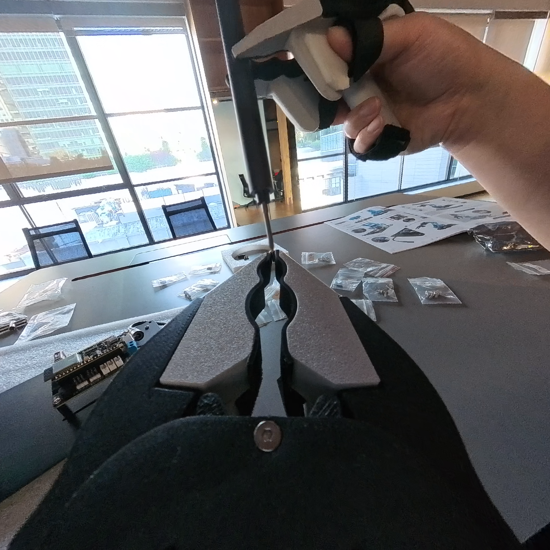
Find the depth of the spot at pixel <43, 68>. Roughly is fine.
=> 244 cm
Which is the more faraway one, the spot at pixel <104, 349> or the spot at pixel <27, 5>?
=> the spot at pixel <27, 5>
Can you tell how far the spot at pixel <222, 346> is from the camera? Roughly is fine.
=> 8 cm
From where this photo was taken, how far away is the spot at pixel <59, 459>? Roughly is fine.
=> 16 cm
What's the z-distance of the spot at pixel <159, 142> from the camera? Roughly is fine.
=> 303 cm
